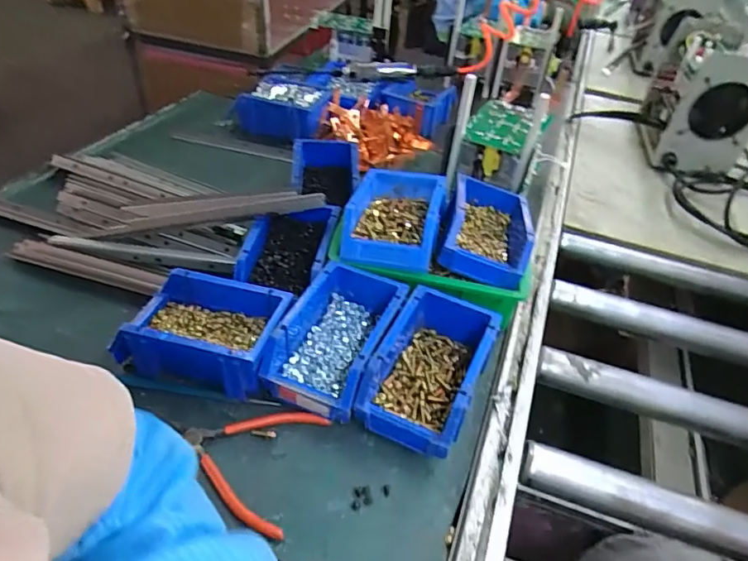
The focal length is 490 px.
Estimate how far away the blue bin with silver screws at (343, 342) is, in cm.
53.5
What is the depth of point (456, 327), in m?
0.477
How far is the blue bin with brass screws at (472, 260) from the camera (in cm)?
62.1
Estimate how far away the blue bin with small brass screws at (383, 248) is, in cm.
60.9
